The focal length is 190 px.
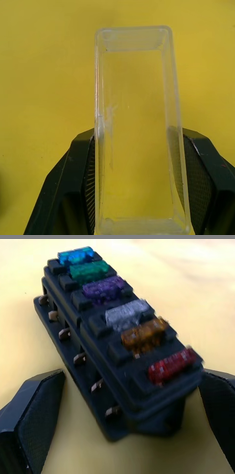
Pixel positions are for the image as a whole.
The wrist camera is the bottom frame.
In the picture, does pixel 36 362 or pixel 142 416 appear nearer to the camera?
pixel 142 416

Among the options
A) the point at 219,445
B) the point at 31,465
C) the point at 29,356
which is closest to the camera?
the point at 31,465

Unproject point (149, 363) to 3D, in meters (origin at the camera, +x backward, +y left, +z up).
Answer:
(-0.077, -0.012, -0.003)

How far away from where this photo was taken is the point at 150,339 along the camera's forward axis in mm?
82

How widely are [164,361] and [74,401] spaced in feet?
0.157

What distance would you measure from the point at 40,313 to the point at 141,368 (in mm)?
75

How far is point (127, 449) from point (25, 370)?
6.4 cm

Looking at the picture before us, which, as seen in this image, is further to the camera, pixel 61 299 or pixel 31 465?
pixel 61 299

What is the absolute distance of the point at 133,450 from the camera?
0.273 ft

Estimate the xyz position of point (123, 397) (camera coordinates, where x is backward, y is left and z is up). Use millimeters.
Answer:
(-73, -2, -15)

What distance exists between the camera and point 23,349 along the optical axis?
107 millimetres

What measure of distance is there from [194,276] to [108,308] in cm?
12.2

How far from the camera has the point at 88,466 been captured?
3.01 inches

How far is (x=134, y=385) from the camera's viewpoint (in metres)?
0.070

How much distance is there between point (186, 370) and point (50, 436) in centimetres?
6.2

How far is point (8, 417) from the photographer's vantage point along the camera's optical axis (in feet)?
0.194

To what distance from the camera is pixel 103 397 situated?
0.278ft

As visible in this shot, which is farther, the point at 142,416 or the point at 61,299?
the point at 61,299

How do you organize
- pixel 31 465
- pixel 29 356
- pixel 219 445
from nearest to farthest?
pixel 31 465
pixel 219 445
pixel 29 356

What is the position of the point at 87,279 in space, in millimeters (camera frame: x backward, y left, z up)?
(-101, 16, 40)

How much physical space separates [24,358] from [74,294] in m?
0.044

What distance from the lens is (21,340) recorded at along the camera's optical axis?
0.111 metres

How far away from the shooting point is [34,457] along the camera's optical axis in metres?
0.064
